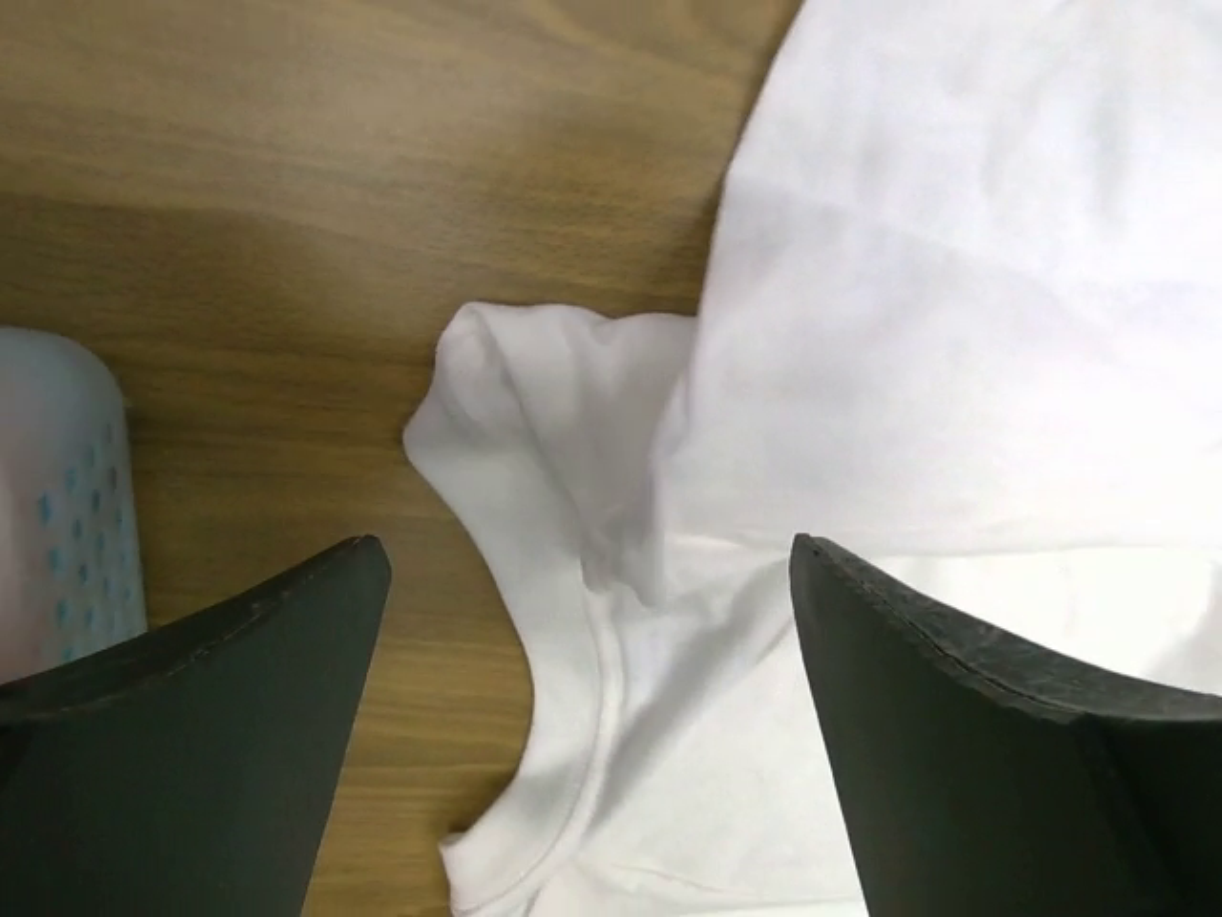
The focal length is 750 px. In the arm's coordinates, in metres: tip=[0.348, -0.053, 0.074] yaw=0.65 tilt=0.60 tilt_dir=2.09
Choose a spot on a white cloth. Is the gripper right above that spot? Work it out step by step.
White cloth: at (944, 367)
Where the gripper would land: (576, 469)
Error right in the image ≈ 0.101 m
Error up in the image ≈ 0.026 m
Image right, in the arm's axes = (cos(yaw), sin(yaw)) = (cos(0.65), sin(0.65)) = (0.796, 0.605)
Image up, in the arm's axes = (-sin(yaw), cos(yaw)) = (-0.605, 0.796)
Move = error right × image right + error up × image up = 0.101 × (0.796, 0.605) + 0.026 × (-0.605, 0.796) = (0.065, 0.082) m
Goal = tip + move = (0.348, -0.053) + (0.065, 0.082) = (0.413, 0.029) m
Distance to move = √(0.065² + 0.082²) = 0.105 m
Lined up (within 0.02 m)? 0.105 ≥ 0.02, so no
